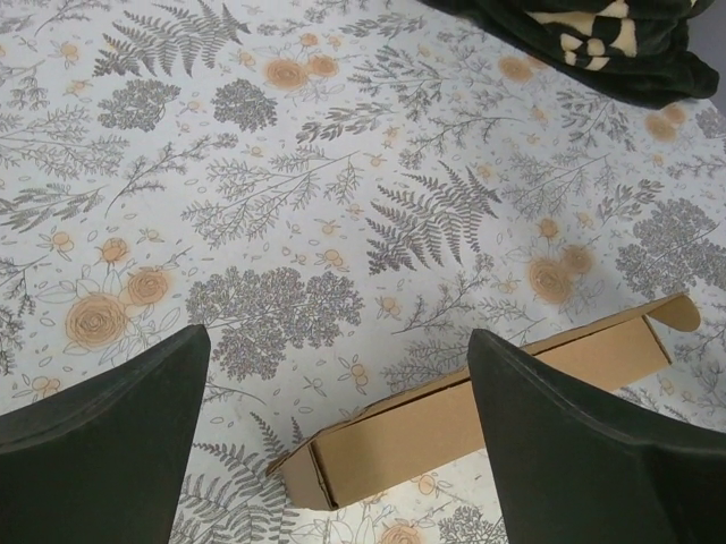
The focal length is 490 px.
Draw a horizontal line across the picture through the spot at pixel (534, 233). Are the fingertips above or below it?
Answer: below
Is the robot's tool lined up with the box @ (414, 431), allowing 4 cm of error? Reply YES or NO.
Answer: NO
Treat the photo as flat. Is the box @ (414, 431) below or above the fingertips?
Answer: below
